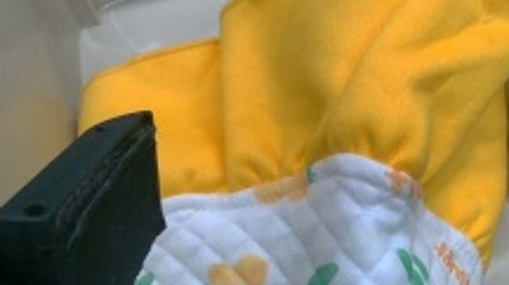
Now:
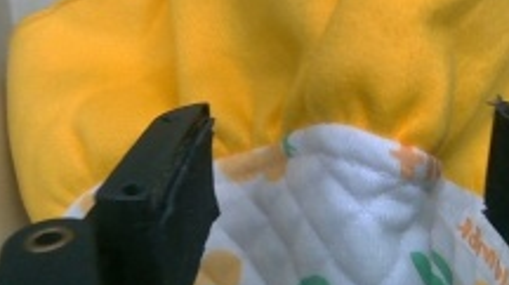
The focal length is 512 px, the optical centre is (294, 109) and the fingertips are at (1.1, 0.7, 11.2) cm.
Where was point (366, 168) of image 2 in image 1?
[368, 184]
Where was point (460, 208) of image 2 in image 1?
[437, 233]
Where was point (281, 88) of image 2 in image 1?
[306, 133]
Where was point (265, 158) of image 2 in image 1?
[290, 185]
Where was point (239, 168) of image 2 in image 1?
[269, 193]
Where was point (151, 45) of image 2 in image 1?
[201, 99]
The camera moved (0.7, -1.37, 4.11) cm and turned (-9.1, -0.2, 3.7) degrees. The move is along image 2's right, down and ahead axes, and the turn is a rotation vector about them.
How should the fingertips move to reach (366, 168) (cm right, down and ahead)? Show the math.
Same point in image 1: (368, 184)
Lens distortion: small
Corrected for the turn = (368, 184) rotated by (9.1, 0.2, -3.7) degrees = (371, 97)
Parallax in y = 97 - 168 = -71 px
Pixels from centre = 97 - 109 = -12 px
Depth = (focal length · move down - pixels from centre · move ahead) / parallax = (512 · (-1.37) - (-12) · 4.11) / (-71) = (-701.44 - (-49.32)) / (-71) = -652.12 / (-71) = 9.2 cm
Right of the camera = (x - centre x) · depth / focal length = (366 - 294) · 9.2 / 512 = 1.3 cm
Down from the camera = (y - centre y) · depth / focal length = (168 - 109) · 9.2 / 512 = 1.1 cm
Offset = (right, down, depth) - fingertips = (1.3, 1.1, 9.2) - (1.1, 0.7, 11.2) = (0.2, 0.4, -2.0) cm
Is that point where the fingertips would close? yes
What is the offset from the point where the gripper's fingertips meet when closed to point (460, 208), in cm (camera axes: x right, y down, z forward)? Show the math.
Same point in image 1: (437, 233)
Lens distortion: small
Corrected for the turn = (437, 233) rotated by (9.1, 0.2, -3.7) degrees = (440, 140)
Parallax in y = 140 - 208 = -68 px
Pixels from centre = 140 - 109 = 31 px
Depth = (focal length · move down - pixels from centre · move ahead) / parallax = (512 · (-1.37) - 31 · 4.11) / (-68) = (-701.44 - 127.41) / (-68) = -828.85 / (-68) = 12.2 cm
Right of the camera = (x - centre x) · depth / focal length = (460 - 294) · 12.2 / 512 = 4.0 cm
Down from the camera = (y - centre y) · depth / focal length = (208 - 109) · 12.2 / 512 = 2.4 cm
Offset = (right, down, depth) - fingertips = (4.0, 2.4, 12.2) - (1.1, 0.7, 11.2) = (2.9, 1.7, 1.0) cm
Is that point where the fingertips would close? no
